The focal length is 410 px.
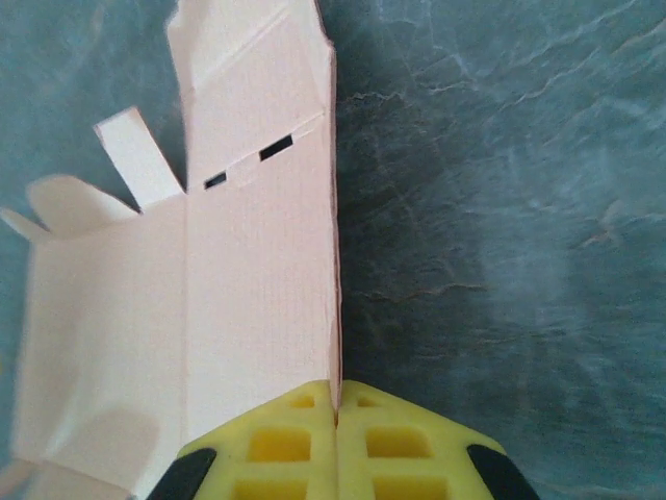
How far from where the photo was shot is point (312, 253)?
14.3 cm

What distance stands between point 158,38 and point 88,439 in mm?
223

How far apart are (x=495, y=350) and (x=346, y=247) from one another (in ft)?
0.197

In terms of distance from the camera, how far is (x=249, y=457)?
0.212 feet

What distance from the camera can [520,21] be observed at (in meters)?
0.117

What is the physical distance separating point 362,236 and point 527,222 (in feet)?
0.176

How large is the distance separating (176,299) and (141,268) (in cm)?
3.5

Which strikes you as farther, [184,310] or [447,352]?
[184,310]

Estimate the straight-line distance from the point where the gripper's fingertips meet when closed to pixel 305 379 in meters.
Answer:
0.051

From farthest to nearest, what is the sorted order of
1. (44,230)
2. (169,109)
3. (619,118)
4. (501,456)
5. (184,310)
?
1. (44,230)
2. (169,109)
3. (184,310)
4. (619,118)
5. (501,456)

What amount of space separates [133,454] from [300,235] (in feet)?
0.484

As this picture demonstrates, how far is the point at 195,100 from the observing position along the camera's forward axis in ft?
0.620

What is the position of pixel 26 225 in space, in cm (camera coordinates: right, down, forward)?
(-21.8, -1.5, 28.2)

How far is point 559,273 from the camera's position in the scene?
0.110 metres

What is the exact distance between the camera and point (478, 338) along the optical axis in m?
0.121

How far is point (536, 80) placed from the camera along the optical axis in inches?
4.50

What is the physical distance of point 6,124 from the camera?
1.087 ft

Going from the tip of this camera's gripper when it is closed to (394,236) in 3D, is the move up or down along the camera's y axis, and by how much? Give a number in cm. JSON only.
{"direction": "up", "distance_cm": 3.8}

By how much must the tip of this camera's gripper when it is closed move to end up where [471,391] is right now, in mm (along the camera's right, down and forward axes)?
(40, 8, 28)

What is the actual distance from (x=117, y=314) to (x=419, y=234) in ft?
0.575

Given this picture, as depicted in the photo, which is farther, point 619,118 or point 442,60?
point 442,60

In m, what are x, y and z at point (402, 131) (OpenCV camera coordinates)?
(0.022, -0.039, 0.137)

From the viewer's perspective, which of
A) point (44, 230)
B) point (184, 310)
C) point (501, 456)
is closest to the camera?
point (501, 456)

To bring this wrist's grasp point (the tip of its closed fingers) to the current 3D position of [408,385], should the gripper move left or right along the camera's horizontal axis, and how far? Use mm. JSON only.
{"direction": "right", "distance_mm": 23}

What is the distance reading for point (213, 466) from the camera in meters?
0.059

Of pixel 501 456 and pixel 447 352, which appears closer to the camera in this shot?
pixel 501 456

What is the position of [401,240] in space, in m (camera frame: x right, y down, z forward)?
(0.021, -0.002, 0.136)
